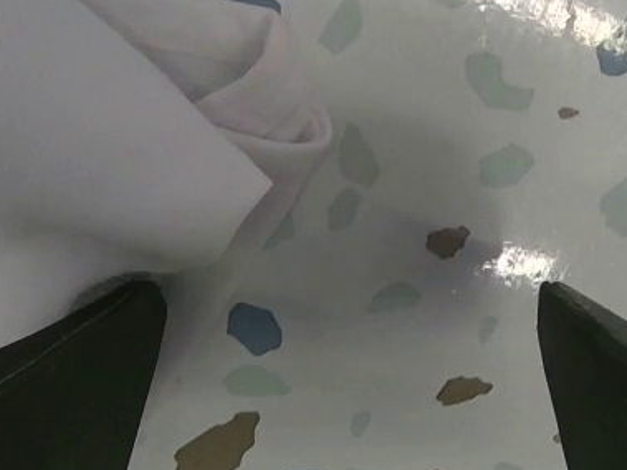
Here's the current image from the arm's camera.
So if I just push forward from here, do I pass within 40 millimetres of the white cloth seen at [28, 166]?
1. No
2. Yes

1.

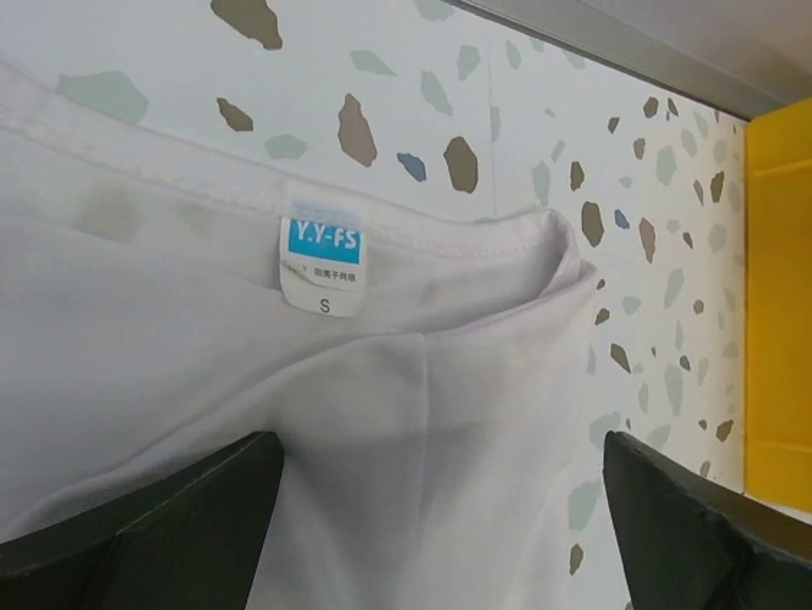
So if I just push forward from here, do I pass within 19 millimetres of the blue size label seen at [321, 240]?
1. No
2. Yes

1.

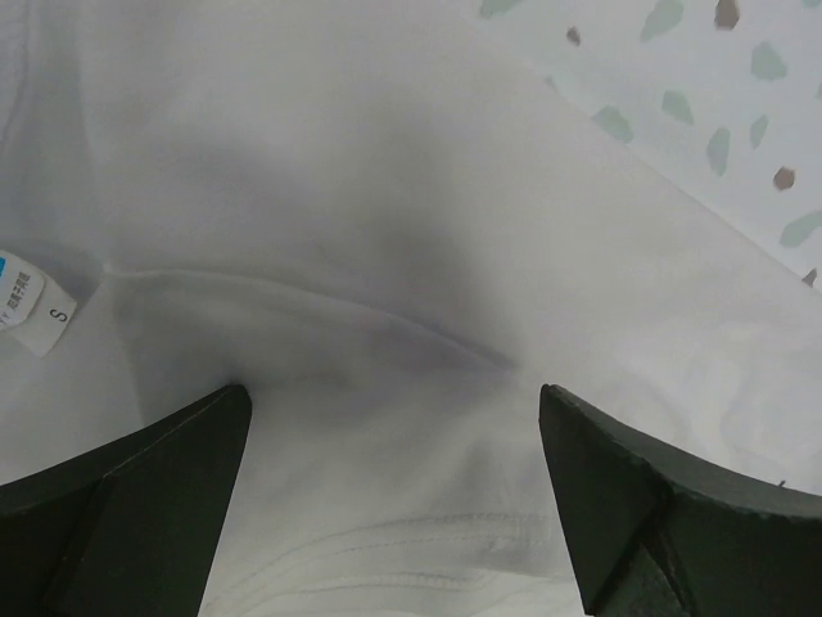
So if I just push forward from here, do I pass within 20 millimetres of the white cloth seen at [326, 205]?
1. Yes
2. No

2.

